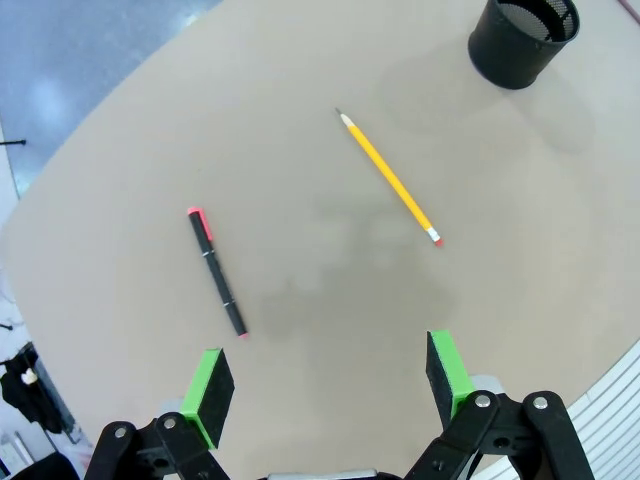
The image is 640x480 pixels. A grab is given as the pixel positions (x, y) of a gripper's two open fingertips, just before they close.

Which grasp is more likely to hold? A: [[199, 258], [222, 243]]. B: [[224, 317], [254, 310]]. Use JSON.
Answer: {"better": "A", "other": "off_balance"}

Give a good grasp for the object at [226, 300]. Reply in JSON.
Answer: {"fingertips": [[205, 276], [232, 264]]}

